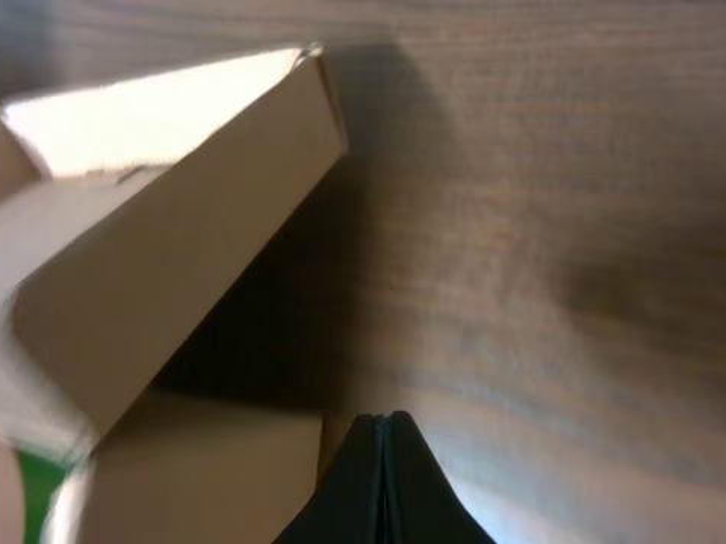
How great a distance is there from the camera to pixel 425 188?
0.608 ft

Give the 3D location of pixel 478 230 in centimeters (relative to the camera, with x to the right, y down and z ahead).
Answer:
(4.2, -1.5, 17.4)

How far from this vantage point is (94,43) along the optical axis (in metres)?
0.293

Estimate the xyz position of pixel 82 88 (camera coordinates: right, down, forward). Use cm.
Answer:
(-16.3, -10.7, 29.1)

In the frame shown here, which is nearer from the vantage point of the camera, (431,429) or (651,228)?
(651,228)

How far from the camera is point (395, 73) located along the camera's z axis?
7.85 inches

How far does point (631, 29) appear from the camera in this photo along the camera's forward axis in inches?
6.32

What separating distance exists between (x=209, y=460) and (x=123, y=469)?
2.7 centimetres

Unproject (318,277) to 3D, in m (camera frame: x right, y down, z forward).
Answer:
(-0.018, 0.002, 0.200)

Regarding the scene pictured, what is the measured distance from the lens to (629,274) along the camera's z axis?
15.0 centimetres

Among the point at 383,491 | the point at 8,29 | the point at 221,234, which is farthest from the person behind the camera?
the point at 8,29

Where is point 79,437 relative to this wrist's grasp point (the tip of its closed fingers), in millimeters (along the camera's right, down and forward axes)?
(-60, -2, 3)

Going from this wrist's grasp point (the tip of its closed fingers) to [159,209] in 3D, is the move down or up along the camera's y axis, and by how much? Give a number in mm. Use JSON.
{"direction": "up", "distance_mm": 48}

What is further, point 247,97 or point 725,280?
point 247,97

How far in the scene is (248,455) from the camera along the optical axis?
144mm

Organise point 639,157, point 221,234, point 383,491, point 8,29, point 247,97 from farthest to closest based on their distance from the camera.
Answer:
point 8,29
point 247,97
point 639,157
point 221,234
point 383,491

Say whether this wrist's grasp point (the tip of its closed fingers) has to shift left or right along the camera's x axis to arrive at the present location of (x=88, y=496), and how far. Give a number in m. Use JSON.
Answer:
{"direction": "left", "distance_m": 0.058}

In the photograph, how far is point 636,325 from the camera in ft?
0.481

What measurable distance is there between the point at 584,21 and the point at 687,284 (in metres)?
0.098

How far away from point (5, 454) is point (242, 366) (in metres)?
0.085

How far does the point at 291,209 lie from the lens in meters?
0.160

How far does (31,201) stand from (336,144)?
16.1 centimetres

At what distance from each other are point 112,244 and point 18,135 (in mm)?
218

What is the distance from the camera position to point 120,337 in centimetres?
10.3

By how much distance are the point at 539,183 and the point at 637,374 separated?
0.069 m

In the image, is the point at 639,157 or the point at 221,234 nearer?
the point at 221,234

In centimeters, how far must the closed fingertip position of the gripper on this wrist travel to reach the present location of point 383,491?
2.4
